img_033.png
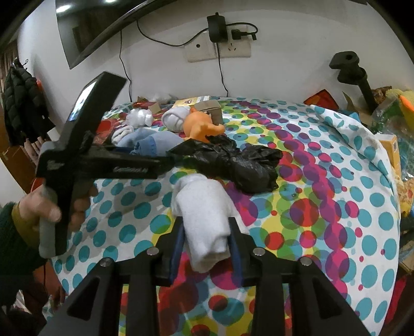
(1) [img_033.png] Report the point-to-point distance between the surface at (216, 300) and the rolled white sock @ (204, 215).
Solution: 0.074 m
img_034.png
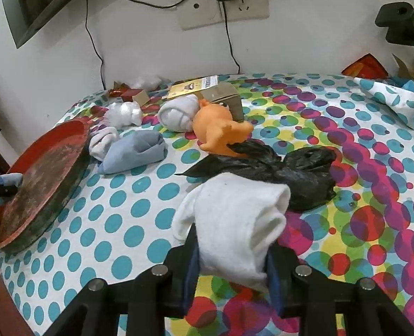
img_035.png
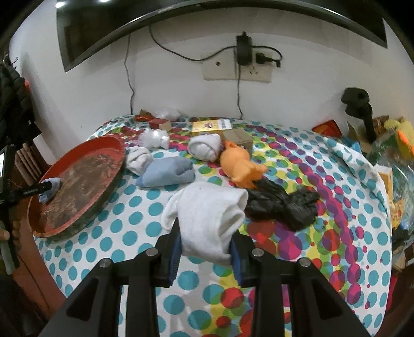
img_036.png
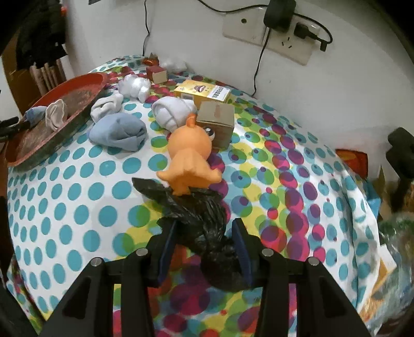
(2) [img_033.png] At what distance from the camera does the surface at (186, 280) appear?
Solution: 0.116 m
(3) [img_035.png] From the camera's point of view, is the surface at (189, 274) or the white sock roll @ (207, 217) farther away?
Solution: the surface at (189, 274)
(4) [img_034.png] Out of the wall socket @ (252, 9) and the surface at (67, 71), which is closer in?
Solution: the wall socket @ (252, 9)
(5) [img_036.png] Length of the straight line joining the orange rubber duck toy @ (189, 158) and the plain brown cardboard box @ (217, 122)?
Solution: 0.064 m
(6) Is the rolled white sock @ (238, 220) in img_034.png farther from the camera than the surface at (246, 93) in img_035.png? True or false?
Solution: false
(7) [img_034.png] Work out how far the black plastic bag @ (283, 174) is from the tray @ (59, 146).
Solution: 0.491 m
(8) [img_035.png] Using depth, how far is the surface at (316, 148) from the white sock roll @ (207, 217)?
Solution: 0.335 m
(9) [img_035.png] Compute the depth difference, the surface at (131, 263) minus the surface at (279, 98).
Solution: -0.258 m
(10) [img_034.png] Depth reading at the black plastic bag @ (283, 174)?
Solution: 0.161 m
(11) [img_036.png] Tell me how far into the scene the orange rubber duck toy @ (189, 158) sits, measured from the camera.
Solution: 0.133 m
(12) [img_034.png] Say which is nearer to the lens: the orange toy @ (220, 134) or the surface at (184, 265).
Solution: the surface at (184, 265)
